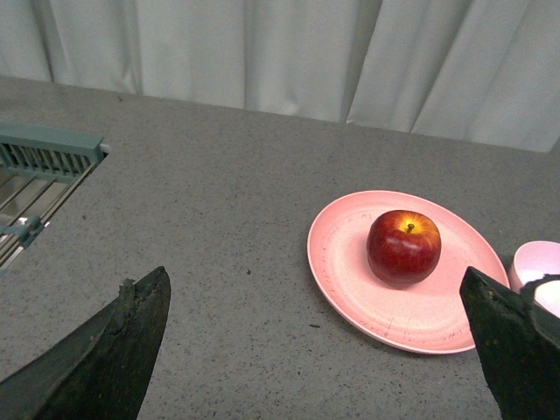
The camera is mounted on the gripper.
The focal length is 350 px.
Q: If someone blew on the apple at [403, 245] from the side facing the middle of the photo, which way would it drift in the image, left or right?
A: Right
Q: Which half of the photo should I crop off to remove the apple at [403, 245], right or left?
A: Right
